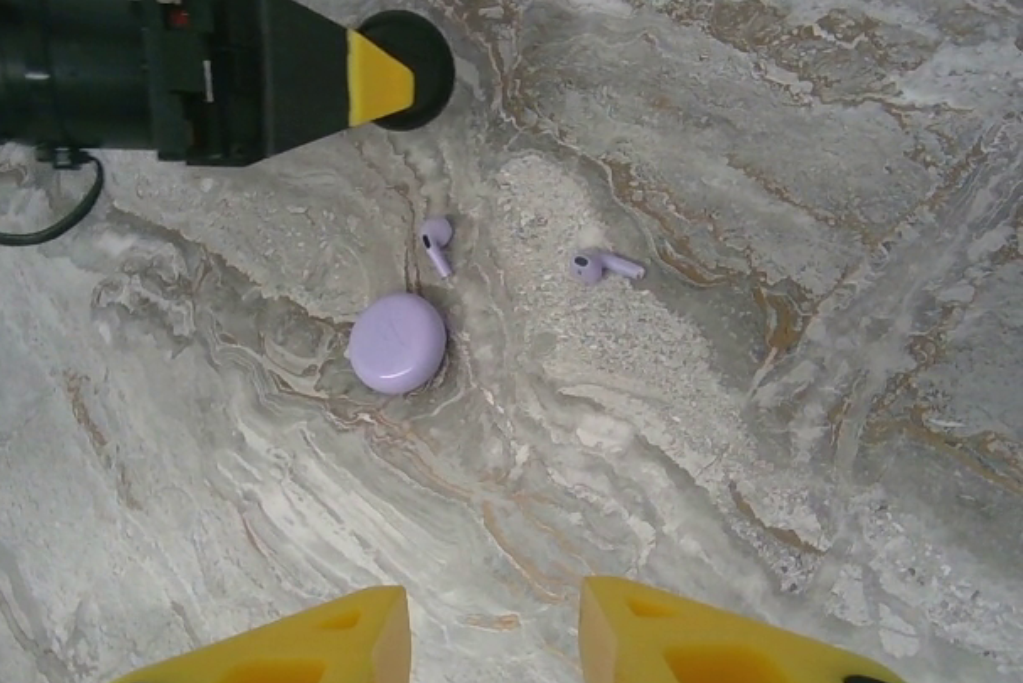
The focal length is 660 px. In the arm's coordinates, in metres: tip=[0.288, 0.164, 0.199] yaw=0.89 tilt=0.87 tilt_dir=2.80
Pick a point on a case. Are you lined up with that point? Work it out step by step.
Case: at (417, 68)
Where the gripper would land if it went straight down: (667, 600)
Offset right in the image ≈ -0.067 m
Offset up in the image ≈ 0.203 m
Image right, in the arm's axes = (cos(yaw), sin(yaw)) = (cos(0.89), sin(0.89)) = (0.629, 0.777)
Image up, in the arm's axes = (-sin(yaw), cos(yaw)) = (-0.777, 0.629)
Move = offset right · image right + offset up · image up = -0.067 · (0.629, 0.777) + 0.203 · (-0.777, 0.629) = (-0.200, 0.076) m
New position = tip + move = (0.288, 0.164) + (-0.200, 0.076) = (0.088, 0.240) m
Distance to move = √((-0.200)² + 0.076²) = 0.214 m
Lined up (within 0.02 m)? 0.214 ≥ 0.02, so no
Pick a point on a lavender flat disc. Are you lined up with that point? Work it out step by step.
Lavender flat disc: at (396, 343)
Where the gripper would land if it went straight down: (667, 600)
Offset right in the image ≈ -0.110 m
Offset up in the image ≈ 0.114 m
Image right, in the arm's axes = (cos(yaw), sin(yaw)) = (cos(0.89), sin(0.89)) = (0.629, 0.777)
Image up, in the arm's axes = (-sin(yaw), cos(yaw)) = (-0.777, 0.629)
Move = offset right · image right + offset up · image up = -0.110 · (0.629, 0.777) + 0.114 · (-0.777, 0.629) = (-0.158, -0.014) m
New position = tip + move = (0.288, 0.164) + (-0.158, -0.014) = (0.130, 0.150) m
Distance to move = √((-0.158)² + (-0.014)²) = 0.159 m
Lined up (within 0.02 m)? 0.159 ≥ 0.02, so no
